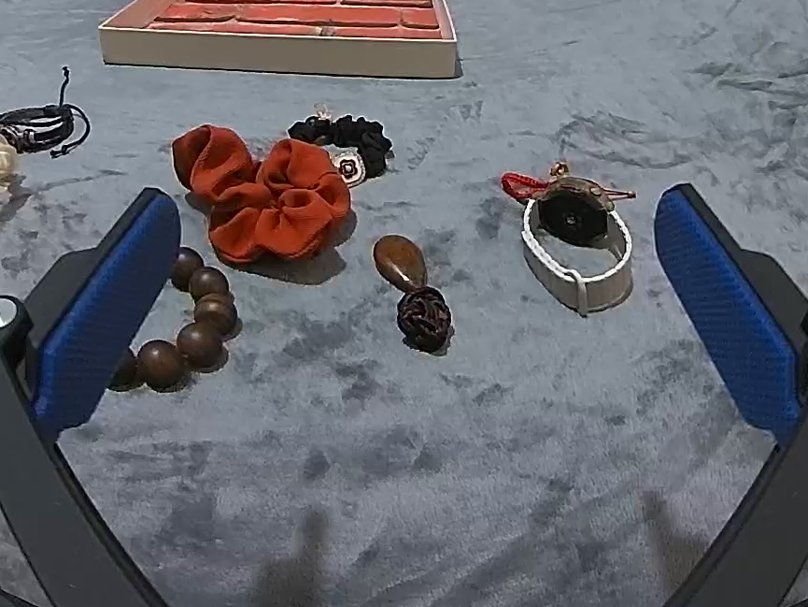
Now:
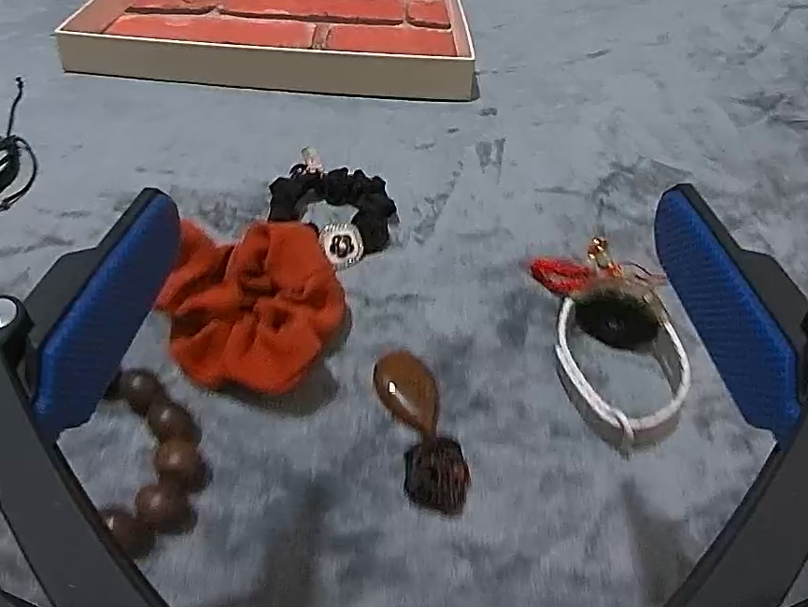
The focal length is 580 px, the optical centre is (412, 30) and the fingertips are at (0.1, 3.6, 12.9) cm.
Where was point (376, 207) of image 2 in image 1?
[376, 142]
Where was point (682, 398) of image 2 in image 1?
[626, 262]
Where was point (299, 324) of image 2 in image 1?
[316, 202]
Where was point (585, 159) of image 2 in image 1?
[551, 113]
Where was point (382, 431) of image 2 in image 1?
[381, 293]
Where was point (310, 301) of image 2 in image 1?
[323, 194]
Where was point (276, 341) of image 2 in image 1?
[298, 215]
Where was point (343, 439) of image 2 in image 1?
[350, 298]
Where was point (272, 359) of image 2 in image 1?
[294, 230]
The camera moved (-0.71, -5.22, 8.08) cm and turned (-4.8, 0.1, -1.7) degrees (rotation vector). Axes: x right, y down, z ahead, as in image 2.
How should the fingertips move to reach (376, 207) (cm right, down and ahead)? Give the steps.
In image 1: (376, 142)
Lens distortion: small
With the camera's turn undone = (376, 142) rotated by (4.8, -0.1, 1.7) degrees = (373, 91)
Parallax in y = 91 - 207 = -116 px
Pixels from centre = 91 - 30 = 61 px
Depth = (focal length * move down - pixels from centre * move ahead) / parallax = (580 * (-5.22) - 61 * 8.08) / (-116) = (-3027.6 - 492.88) / (-116) = -3520.48 / (-116) = 30.3 cm
Right of the camera ≈ -1.9 cm
Down from the camera ≈ 9.6 cm
Offset = (right, down, depth) - fingertips = (-1.9, 9.6, 30.3) - (0.1, 3.6, 12.9) = (-2.0, 6.0, 17.4) cm
Between the fingers? no
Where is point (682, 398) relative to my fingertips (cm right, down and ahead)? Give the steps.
In image 1: (626, 262)
Lens distortion: too large to triangulate
Estimated depth ≈ 17.7 cm
Right of the camera ≈ 10.7 cm
Down from the camera ≈ 14.7 cm
Offset = (right, down, depth) - fingertips = (10.7, 14.7, 17.7) - (0.1, 3.6, 12.9) = (10.6, 11.1, 4.8) cm
Between the fingers? no
